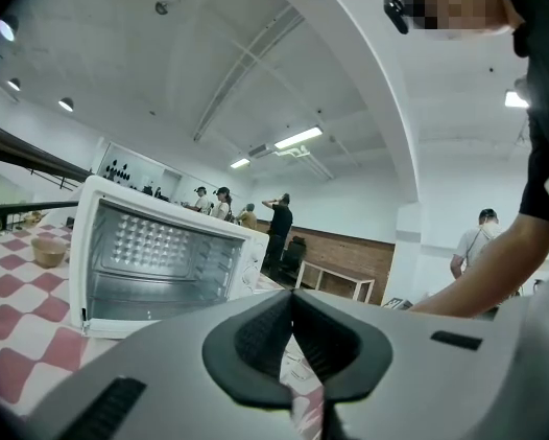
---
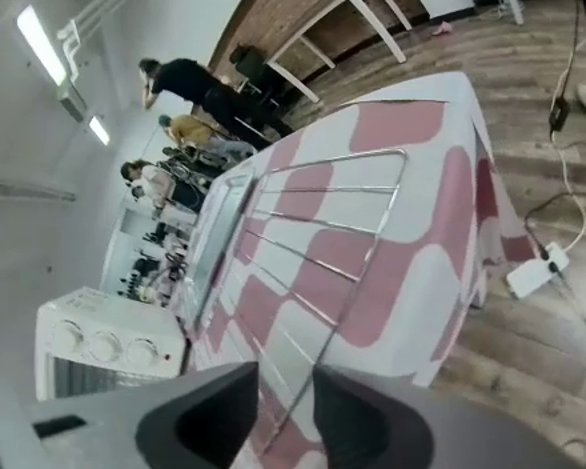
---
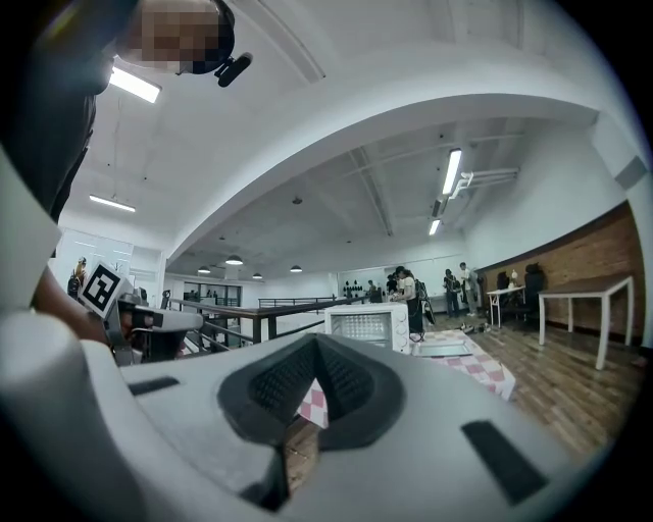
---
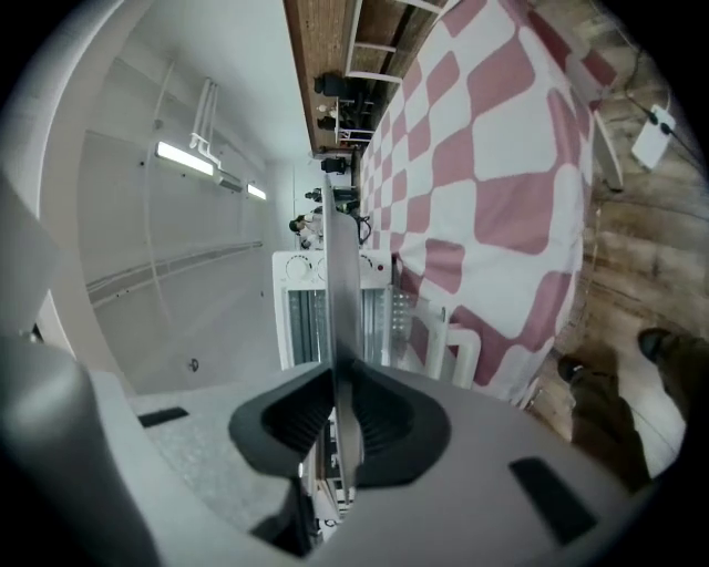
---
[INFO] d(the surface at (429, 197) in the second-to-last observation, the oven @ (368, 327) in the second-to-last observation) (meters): 4.4
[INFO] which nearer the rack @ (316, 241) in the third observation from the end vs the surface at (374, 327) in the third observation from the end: surface at (374, 327) in the third observation from the end
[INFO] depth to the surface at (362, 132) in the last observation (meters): 2.6
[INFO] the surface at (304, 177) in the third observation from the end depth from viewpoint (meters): 0.2
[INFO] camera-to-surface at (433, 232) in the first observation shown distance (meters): 1.8
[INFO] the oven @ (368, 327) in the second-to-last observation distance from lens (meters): 0.9
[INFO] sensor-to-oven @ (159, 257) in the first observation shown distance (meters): 0.5
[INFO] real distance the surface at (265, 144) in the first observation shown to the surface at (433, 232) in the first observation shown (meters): 3.7
